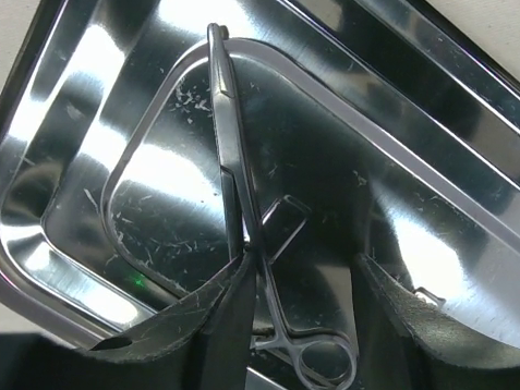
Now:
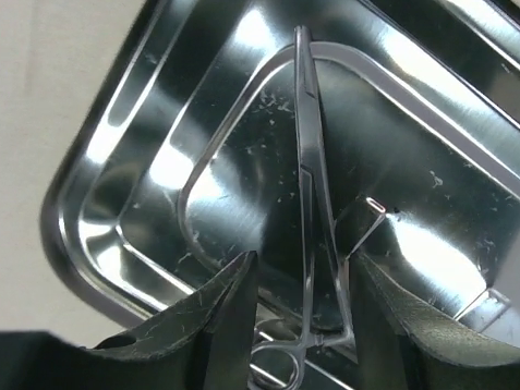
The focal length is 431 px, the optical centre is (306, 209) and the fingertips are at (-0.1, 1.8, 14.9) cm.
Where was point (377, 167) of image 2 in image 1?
[299, 167]
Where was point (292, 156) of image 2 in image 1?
[212, 156]
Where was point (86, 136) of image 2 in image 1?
out of view
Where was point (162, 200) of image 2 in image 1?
[85, 201]
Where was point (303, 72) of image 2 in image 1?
[218, 71]
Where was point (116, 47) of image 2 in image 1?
[20, 45]
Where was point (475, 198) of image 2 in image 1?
[401, 198]
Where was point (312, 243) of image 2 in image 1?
[237, 245]
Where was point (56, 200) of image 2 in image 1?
out of view
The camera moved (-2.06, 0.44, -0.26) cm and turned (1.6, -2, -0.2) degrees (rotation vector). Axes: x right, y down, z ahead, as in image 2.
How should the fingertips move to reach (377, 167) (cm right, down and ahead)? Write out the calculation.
Same point in image 1: (299, 167)
Lens distortion: small
Without the rotation = (299, 167) rotated by (-1.6, 2, 0.2) degrees = (314, 179)
Shift in x = 314 - 377 = -63 px
Pixels from centre = 314 - 306 = 8 px
Depth = (focal length * move right - pixels from centre * move ahead) / shift = (431 * (-2.06) - 8 * (-0.26)) / (-63) = (-887.86 - (-2.08)) / (-63) = -885.78 / (-63) = 14.1 cm
Right of the camera = (x - centre x) * depth / focal length = (377 - 306) * 14.1 / 431 = 2.3 cm
Down from the camera = (y - centre y) * depth / focal length = (167 - 209) * 14.1 / 431 = -1.4 cm
From the fingertips = (right, down, depth) - fingertips = (2.3, -1.4, 14.1) - (-0.1, 1.8, 14.9) = (2.4, -3.2, -0.8) cm
Between the fingers? no
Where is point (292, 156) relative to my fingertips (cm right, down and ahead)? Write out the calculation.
Same point in image 1: (212, 156)
Lens distortion: small
Without the rotation = (212, 156) rotated by (-1.6, 2, 0.2) degrees = (228, 168)
Shift in x = 228 - 292 = -64 px
Pixels from centre = 228 - 306 = -78 px
Depth = (focal length * move right - pixels from centre * move ahead) / shift = (431 * (-2.06) - (-78) * (-0.26)) / (-64) = (-887.86 - 20.28) / (-64) = -908.14 / (-64) = 14.2 cm
Right of the camera = (x - centre x) * depth / focal length = (292 - 306) * 14.2 / 431 = -0.5 cm
Down from the camera = (y - centre y) * depth / focal length = (156 - 209) * 14.2 / 431 = -1.7 cm
From the fingertips = (right, down, depth) - fingertips = (-0.5, -1.7, 14.2) - (-0.1, 1.8, 14.9) = (-0.4, -3.5, -0.7) cm
Between the fingers? no
